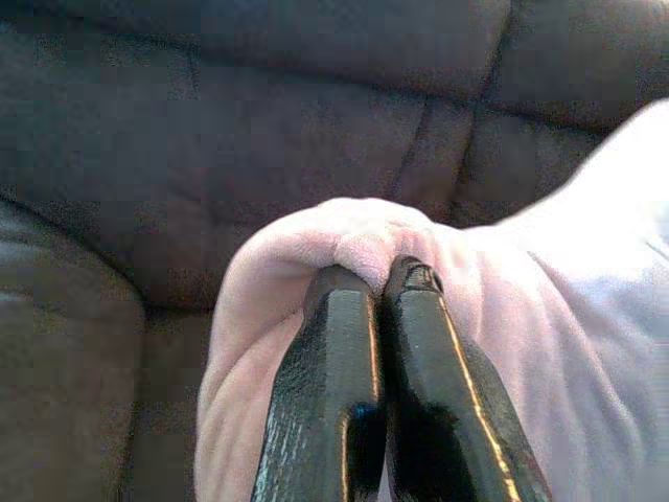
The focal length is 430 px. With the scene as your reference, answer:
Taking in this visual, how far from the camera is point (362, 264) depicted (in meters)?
0.090

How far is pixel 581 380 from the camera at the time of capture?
124 mm

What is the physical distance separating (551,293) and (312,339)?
0.322 feet

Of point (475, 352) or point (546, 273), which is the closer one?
point (475, 352)

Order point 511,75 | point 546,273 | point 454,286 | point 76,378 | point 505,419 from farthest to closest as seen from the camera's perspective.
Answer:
1. point 511,75
2. point 76,378
3. point 546,273
4. point 454,286
5. point 505,419

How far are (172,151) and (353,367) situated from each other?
47.3cm

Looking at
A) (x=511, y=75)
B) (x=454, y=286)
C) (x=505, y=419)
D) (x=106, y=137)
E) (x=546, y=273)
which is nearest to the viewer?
(x=505, y=419)

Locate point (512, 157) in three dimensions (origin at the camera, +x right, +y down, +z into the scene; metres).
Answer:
(0.264, -0.144, 0.656)

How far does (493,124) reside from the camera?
63.6 cm

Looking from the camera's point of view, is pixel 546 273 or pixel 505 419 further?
pixel 546 273

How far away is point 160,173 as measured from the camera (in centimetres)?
47.4

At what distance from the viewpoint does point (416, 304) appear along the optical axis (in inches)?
2.86

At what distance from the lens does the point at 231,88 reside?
0.484 meters

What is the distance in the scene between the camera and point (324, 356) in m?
0.061

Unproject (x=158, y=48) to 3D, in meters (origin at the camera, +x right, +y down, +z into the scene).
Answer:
(-0.199, -0.217, 0.450)

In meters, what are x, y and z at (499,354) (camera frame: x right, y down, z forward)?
(0.043, 0.029, 0.115)

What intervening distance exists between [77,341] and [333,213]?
1.295 ft

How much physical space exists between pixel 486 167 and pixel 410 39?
0.237 m

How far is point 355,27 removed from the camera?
482mm

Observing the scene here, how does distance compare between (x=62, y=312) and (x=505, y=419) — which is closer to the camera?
(x=505, y=419)

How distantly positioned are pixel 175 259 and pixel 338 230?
46.1 centimetres

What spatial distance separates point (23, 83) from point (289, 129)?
27.3 centimetres

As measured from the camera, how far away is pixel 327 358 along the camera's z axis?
0.061m
